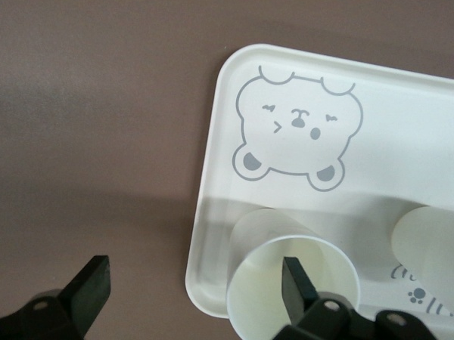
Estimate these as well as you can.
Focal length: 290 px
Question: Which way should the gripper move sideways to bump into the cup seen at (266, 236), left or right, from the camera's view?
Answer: Right

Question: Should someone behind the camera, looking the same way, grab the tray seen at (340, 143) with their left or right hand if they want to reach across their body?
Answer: Left

